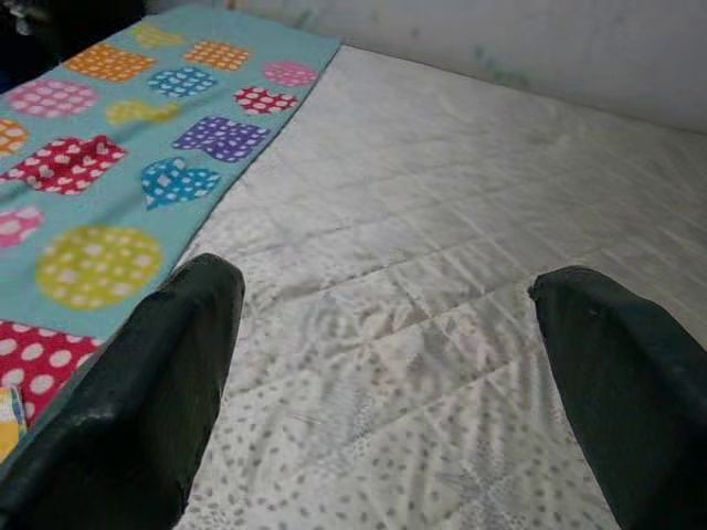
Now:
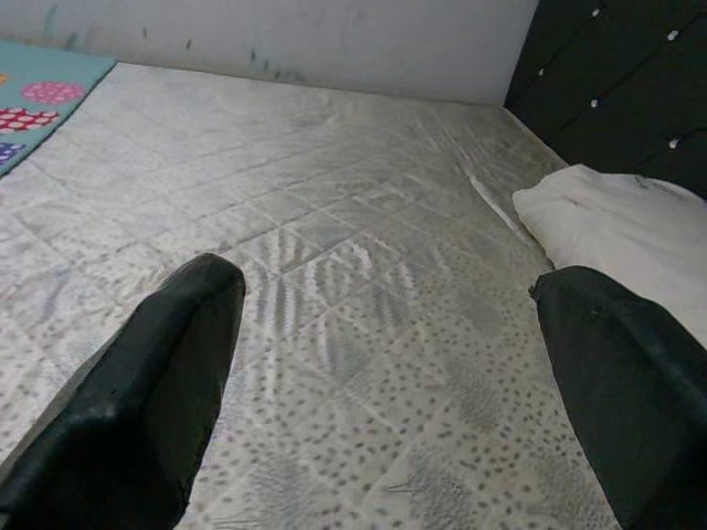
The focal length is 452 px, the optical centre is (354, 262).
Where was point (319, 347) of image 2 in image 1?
hidden
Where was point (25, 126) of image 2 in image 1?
[268, 108]
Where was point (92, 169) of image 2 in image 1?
[328, 167]
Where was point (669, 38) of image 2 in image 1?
out of view
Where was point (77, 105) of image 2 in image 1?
[310, 90]
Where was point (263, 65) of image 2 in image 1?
[486, 64]
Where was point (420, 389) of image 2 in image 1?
out of view
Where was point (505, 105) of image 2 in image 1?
out of view
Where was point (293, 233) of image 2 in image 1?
hidden
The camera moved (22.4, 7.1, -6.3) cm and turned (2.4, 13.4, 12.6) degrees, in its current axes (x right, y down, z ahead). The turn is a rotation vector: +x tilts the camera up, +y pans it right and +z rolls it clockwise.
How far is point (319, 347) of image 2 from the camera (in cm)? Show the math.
In image 1: hidden, so can't triangulate
Depth ≈ 57.9 cm
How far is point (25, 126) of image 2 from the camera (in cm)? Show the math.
In image 1: (268, 108)
Lens distortion: small
Corrected for the turn = (268, 108) rotated by (-2.4, -13.4, -12.6) degrees = (121, 153)
Parallax in x = 121 - 25 = 96 px
Pixels from centre = 121 - 354 = -233 px
Depth = (focal length * move right - pixels from centre * move ahead) / parallax = (452 * 22.4 - (-233) * (-6.3)) / 96 = (10124.8 - 1467.9) / 96 = 8656.9 / 96 = 90.2 cm
